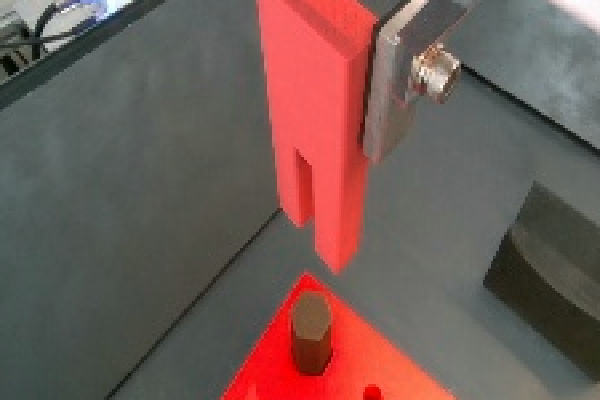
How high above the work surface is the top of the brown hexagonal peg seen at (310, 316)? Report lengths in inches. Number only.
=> 3.9
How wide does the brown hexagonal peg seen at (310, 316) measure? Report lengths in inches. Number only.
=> 1.1
